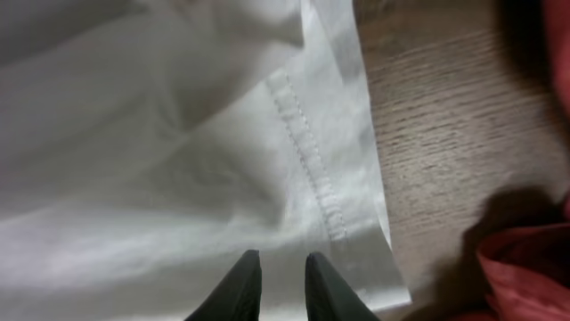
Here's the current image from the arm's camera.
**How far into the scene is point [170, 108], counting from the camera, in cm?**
9.4 centimeters.

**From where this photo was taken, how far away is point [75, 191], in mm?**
108 millimeters.

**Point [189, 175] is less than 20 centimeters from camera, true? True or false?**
True.

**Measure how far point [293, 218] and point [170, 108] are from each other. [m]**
0.062 meters.

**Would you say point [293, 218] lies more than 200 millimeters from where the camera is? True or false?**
False.

